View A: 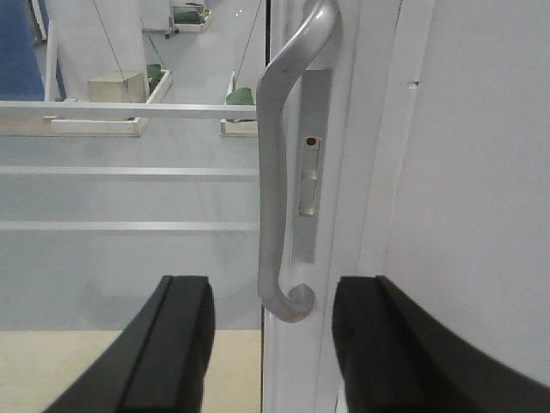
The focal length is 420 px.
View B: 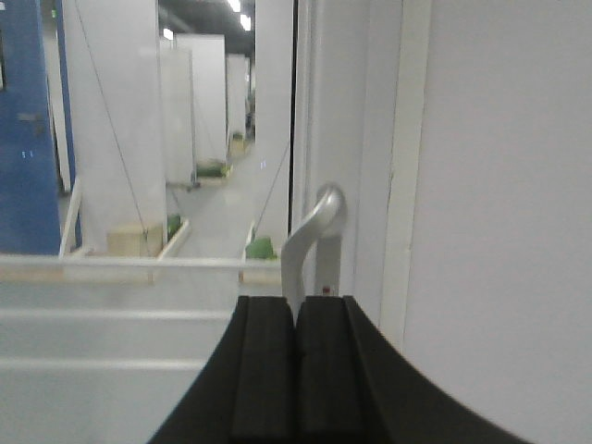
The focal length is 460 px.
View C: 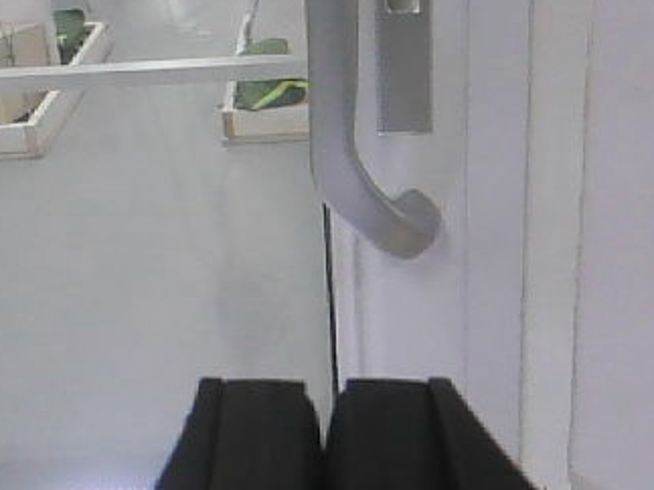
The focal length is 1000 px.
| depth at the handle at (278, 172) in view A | 35.2 cm |
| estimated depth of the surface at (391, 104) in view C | 47.5 cm |
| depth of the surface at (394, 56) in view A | 35.7 cm |
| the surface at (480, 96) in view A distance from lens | 36.2 cm |
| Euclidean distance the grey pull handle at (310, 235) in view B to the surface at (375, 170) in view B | 10.3 cm |
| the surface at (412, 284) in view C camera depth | 52.0 cm |
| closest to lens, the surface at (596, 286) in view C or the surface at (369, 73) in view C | the surface at (369, 73) in view C |
